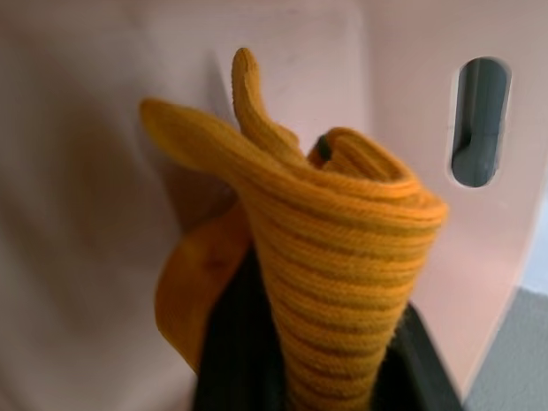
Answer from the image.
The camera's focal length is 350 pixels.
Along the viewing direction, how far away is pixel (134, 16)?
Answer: 10.4 cm.
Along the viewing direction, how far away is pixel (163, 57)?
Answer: 11.2 cm.
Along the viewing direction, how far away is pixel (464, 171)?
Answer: 19.4 cm.
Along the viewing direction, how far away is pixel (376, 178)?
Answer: 6.3 cm.
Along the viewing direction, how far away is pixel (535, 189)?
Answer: 17.8 cm.
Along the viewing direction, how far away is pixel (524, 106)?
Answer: 16.2 cm.
